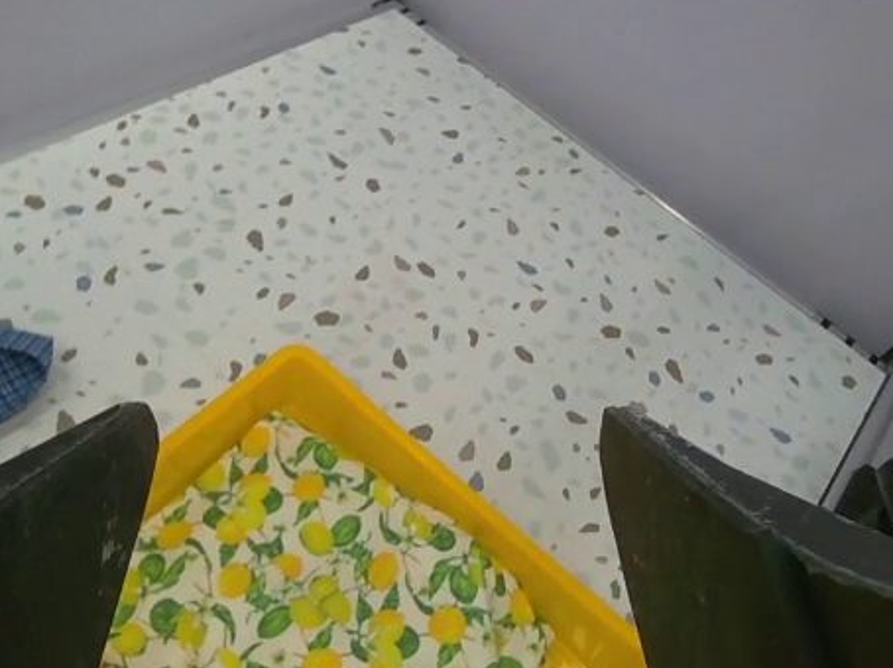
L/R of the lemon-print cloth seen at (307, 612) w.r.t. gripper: Left.
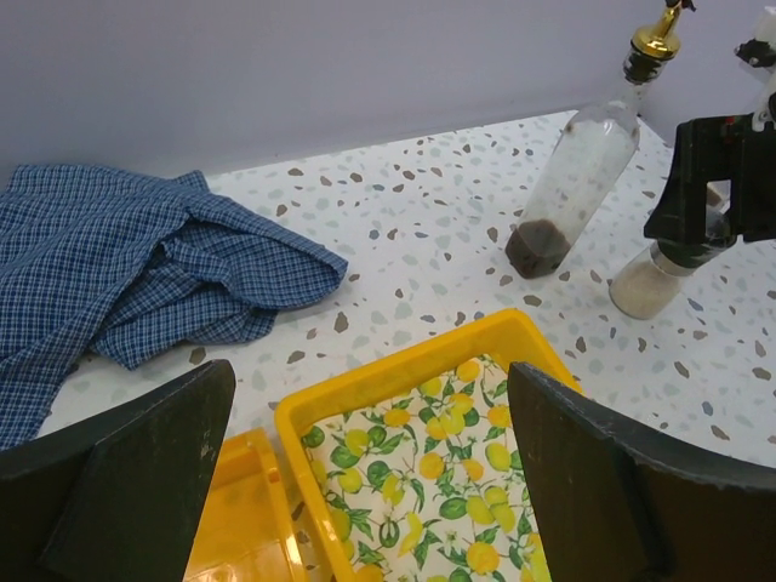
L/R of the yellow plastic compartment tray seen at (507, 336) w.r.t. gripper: Right.
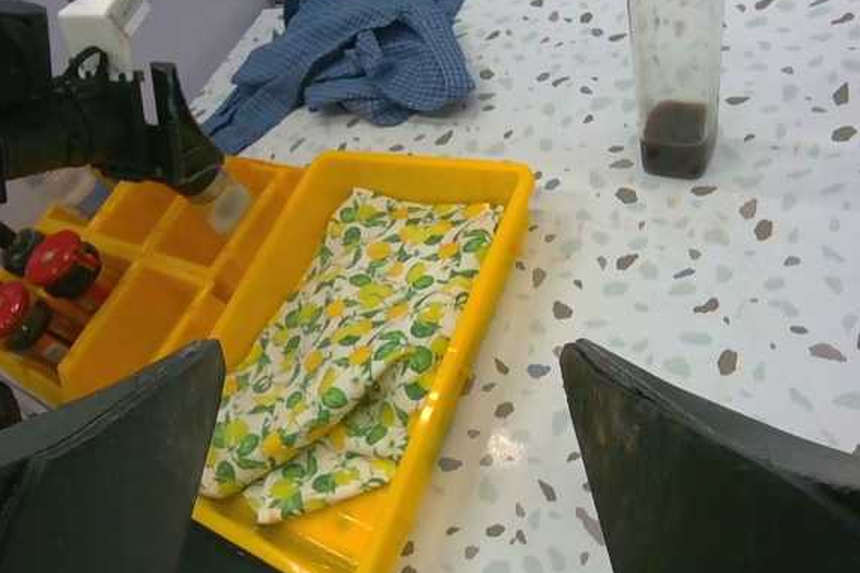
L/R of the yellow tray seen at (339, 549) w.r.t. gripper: Left.
